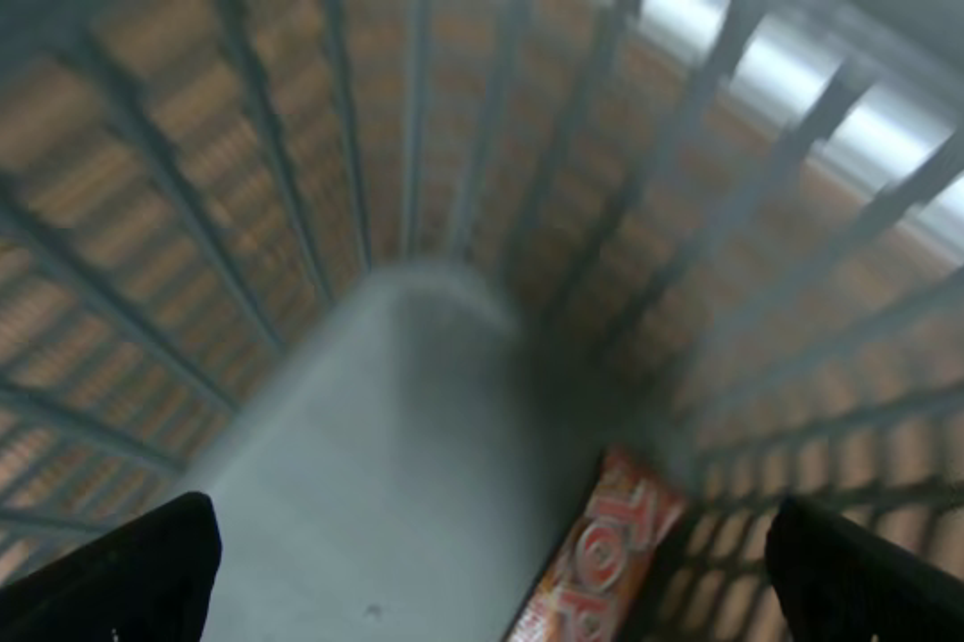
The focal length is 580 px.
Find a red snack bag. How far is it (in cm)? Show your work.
Position in the image: (575, 612)
Endpoints: (562, 545), (639, 587)
Apparent span = sqrt((639 - 562)^2 + (587 - 545)^2) = 88 px
True span ≈ 4.3 cm
Depth = focal length * true span / apparent span = 580 * 4.3 / 88 = 28.3 cm
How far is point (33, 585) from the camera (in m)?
0.067
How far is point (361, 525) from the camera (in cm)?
29.8
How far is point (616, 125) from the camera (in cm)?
21.3
